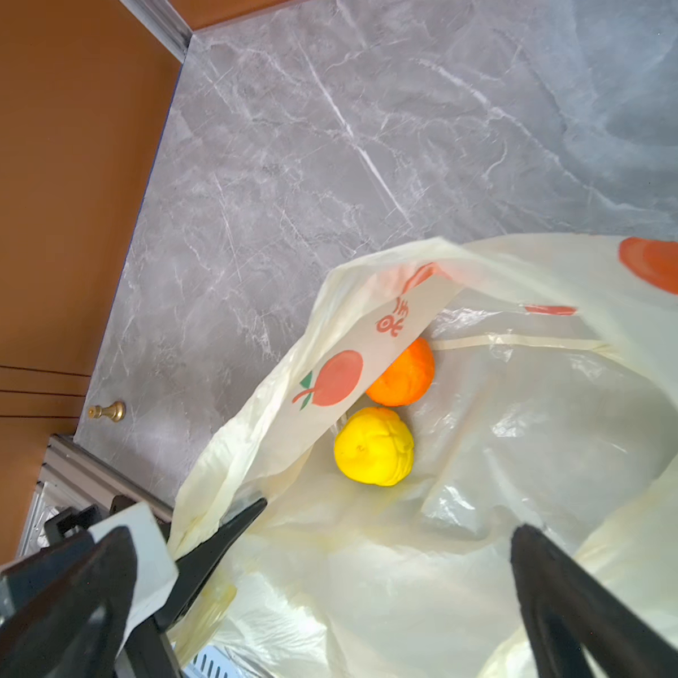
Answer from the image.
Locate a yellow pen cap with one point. I don't see a yellow pen cap.
